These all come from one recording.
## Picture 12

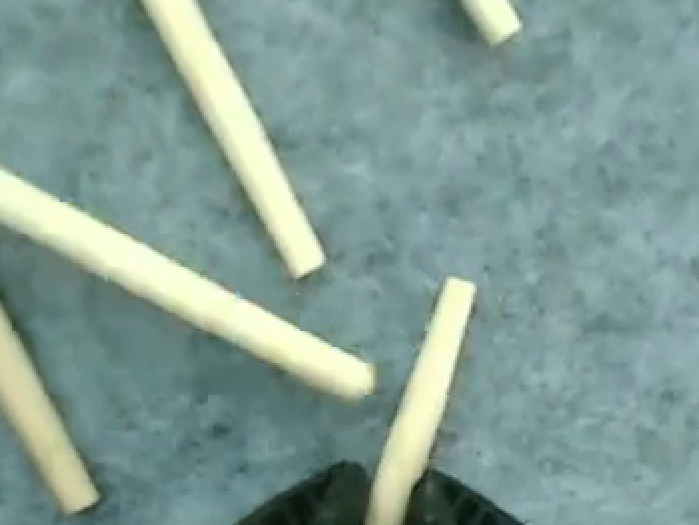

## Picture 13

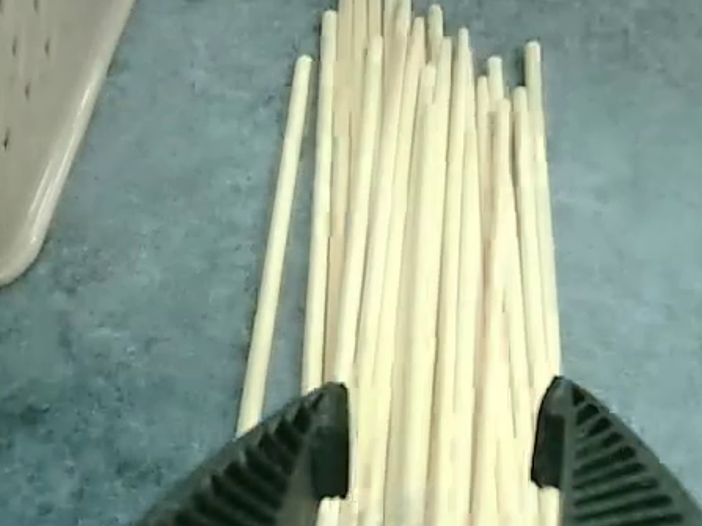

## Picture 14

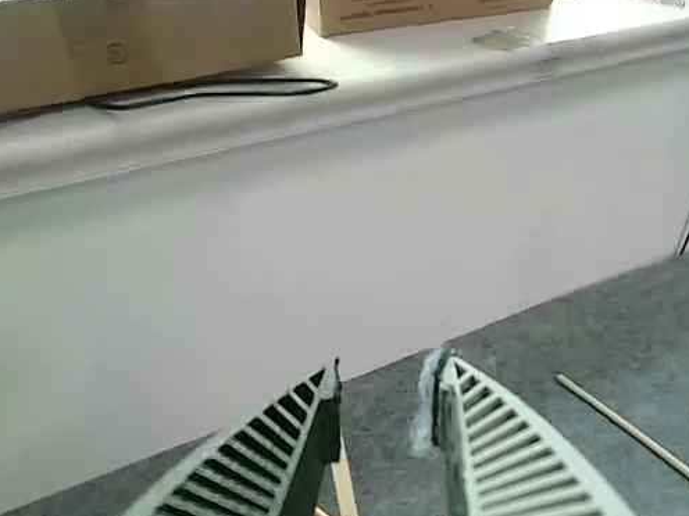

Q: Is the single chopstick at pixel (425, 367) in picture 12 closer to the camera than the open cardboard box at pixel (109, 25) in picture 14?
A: Yes.
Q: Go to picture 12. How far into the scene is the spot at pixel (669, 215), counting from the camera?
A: Roughly 131 mm.
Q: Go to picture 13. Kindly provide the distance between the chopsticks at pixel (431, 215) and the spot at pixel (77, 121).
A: Roughly 112 mm.
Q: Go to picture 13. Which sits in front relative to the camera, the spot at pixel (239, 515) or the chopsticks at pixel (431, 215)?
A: The spot at pixel (239, 515).
